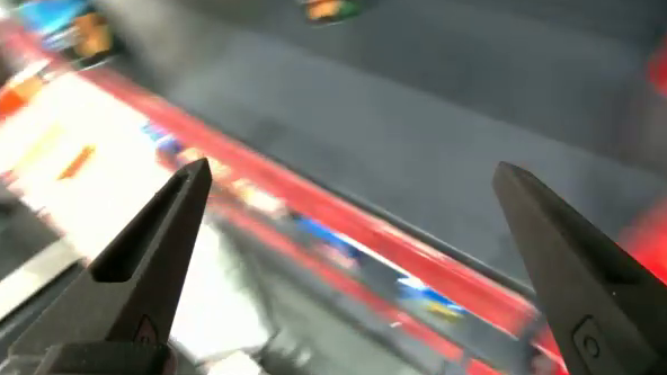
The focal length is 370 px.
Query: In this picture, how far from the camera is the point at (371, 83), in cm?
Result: 38.2 cm or so.
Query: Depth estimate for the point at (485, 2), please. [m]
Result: Approximately 0.401 m.
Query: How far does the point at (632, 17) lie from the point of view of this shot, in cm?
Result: 36.1 cm from the camera.
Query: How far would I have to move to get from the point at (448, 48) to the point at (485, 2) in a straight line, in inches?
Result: Approximately 3.0 in.
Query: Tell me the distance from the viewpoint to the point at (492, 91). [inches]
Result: That's 13.8 in.
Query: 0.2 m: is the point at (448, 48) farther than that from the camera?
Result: Yes
